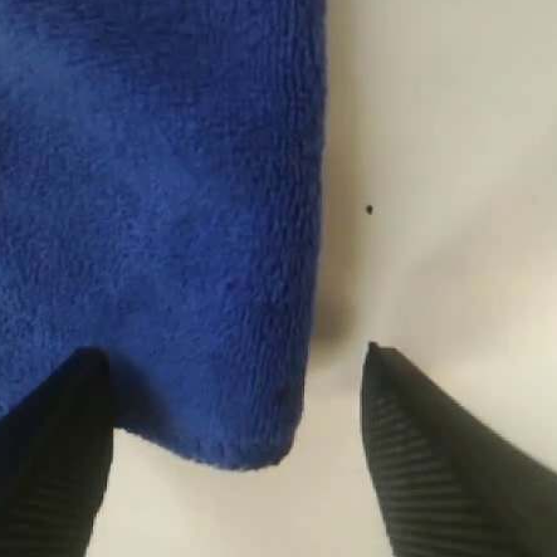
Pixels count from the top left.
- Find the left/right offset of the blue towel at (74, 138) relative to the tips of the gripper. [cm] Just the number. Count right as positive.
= -3.0
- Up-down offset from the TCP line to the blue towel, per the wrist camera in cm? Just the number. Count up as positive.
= +4.7
